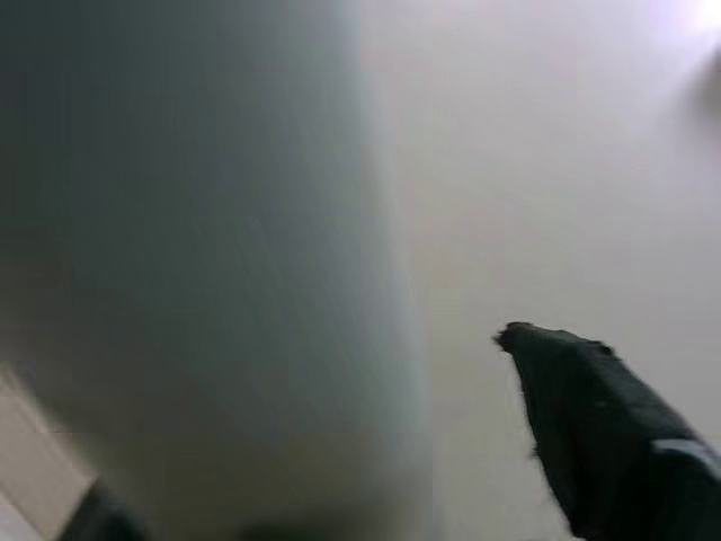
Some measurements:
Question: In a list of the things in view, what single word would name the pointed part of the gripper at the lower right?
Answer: Finger

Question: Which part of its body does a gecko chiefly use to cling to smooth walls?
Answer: A gecko chiefly uses its toe pads to cling to smooth walls.

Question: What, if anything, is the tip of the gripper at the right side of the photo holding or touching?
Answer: The tip at the right does not appear to be holding or touching anything.

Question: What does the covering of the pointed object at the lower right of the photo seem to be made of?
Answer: It seems to be made of a black, cloth-like tape with frayed edges.

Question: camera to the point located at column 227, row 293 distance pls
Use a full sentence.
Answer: The point located at column 227, row 293 appears at a camera distance of 5.8 centimeters.

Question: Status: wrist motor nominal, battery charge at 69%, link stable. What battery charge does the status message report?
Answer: The status message reports a battery charge of 69%.

